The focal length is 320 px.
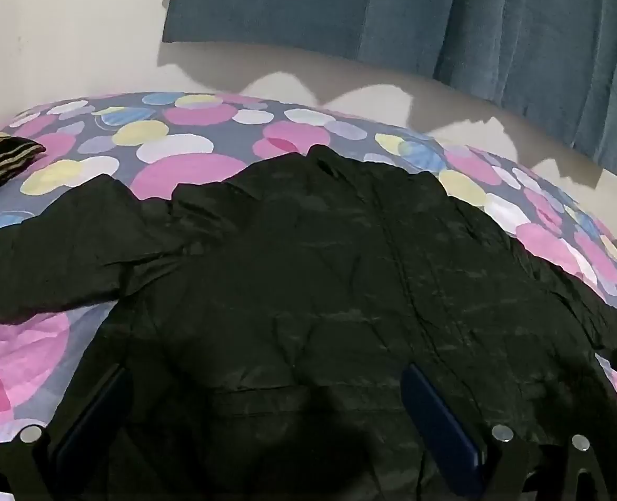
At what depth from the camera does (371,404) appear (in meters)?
0.166

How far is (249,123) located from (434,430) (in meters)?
0.561

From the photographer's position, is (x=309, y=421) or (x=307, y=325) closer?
(x=309, y=421)

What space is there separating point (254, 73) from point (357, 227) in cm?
59.4

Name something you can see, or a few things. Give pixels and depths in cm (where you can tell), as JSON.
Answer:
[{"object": "white wall", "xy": [5, 29]}, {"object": "large black jacket", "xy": [321, 271], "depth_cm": 27.1}]

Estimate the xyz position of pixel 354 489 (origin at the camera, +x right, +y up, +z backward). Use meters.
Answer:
(0.026, -0.112, -0.122)

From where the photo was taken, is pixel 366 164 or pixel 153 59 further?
pixel 153 59

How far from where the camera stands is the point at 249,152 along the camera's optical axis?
1.521ft

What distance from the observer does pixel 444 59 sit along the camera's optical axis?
621mm

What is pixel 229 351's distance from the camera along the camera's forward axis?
0.608ft

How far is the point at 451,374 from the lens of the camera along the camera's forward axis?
21.4 cm

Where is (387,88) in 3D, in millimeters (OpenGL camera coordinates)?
(213, 416, -747)

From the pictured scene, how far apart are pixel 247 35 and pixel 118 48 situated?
37.3 cm

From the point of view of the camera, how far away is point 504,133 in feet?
2.611

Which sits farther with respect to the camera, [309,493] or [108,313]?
[108,313]

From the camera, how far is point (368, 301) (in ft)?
0.843

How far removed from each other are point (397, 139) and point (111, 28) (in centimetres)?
77.6

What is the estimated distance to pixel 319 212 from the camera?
0.345 metres
